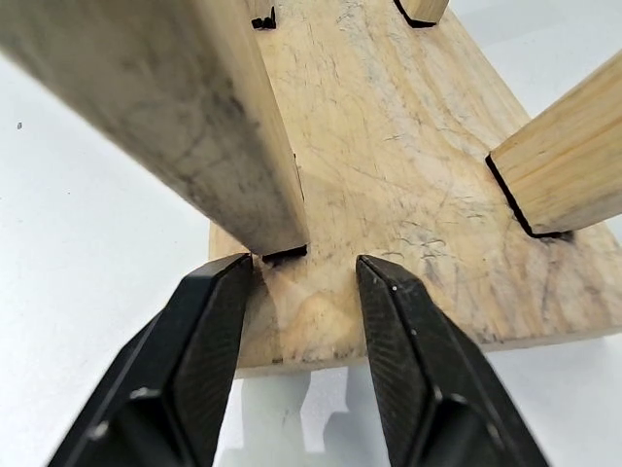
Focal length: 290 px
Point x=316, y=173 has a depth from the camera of 12 centimeters.
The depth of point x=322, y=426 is 10 centimeters.
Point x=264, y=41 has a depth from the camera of 16 centimeters.
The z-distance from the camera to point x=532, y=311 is 10 centimeters.
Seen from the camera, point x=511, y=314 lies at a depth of 10 centimeters.
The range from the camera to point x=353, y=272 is 10 centimeters.
